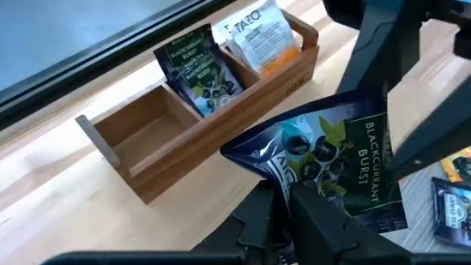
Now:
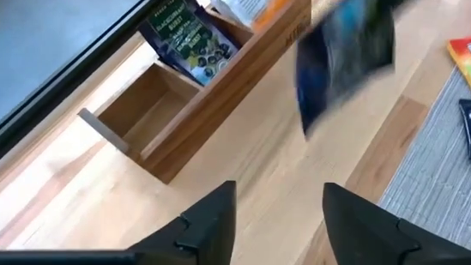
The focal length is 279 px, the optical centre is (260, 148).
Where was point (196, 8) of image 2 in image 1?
[212, 44]
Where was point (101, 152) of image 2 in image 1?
[86, 158]
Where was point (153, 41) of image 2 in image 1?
[165, 65]
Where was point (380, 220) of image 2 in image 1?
on the gripper
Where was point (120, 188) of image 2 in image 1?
[98, 198]
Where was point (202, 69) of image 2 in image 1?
[205, 101]
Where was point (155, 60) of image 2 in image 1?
[162, 83]
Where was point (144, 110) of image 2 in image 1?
[140, 126]
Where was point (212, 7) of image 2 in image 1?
[226, 46]
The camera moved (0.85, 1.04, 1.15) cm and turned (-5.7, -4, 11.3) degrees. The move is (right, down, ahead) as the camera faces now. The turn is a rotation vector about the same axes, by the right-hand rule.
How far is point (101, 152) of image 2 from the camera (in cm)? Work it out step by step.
Match in image 1: (86, 158)
Lens distortion: small
Corrected for the turn = (86, 158) rotated by (5.7, 4, -11.3) degrees = (115, 161)
Parallax in x = 115 − 101 = 14 px
Pixels from centre = 115 − 260 = -145 px
Depth = (focal length × move right − pixels from centre × move ahead) / parallax = (279 × 0.85 − (-145) × 1.15) / 14 = (237.15 − (-166.75)) / 14 = 403.9 / 14 = 28.8 cm
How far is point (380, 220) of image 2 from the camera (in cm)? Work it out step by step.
Match in image 1: it moves with the camera, so can't triangulate
Depth ≈ 7.3 cm
